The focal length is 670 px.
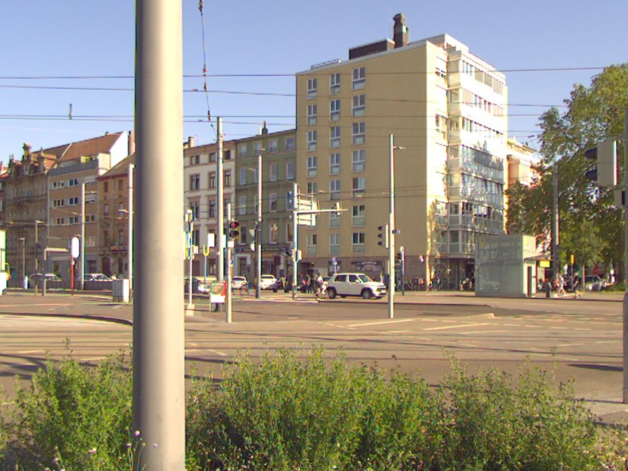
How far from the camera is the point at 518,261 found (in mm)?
47400

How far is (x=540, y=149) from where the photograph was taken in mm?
66934

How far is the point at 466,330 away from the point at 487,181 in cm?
5888

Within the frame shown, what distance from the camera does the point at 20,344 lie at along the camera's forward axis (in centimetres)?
1279

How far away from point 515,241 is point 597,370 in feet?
125

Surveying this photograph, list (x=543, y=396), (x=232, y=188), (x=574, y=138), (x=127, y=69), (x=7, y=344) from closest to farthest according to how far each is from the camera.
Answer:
(x=127, y=69) → (x=543, y=396) → (x=7, y=344) → (x=574, y=138) → (x=232, y=188)

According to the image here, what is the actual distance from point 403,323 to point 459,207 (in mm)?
50358

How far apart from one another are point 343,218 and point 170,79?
66.1m

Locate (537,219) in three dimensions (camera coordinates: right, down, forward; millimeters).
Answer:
(20047, -1322, 62382)

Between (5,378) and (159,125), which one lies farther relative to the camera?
(5,378)

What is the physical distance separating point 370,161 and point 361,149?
1700mm

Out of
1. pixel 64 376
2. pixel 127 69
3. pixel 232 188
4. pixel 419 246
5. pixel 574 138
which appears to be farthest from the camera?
pixel 232 188

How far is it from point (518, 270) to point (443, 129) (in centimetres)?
2449

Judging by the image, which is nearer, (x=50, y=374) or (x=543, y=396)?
(x=543, y=396)

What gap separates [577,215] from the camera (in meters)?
65.2

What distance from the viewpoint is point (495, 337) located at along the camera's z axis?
15.4 metres

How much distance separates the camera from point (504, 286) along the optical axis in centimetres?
4799

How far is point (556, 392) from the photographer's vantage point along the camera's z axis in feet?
29.3

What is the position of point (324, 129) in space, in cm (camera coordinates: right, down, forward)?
(101, -1075, 7135)

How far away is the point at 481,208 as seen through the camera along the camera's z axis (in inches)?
2855

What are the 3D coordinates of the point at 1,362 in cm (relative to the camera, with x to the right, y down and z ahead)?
(-507, 198, 1033)

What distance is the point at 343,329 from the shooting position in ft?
55.4
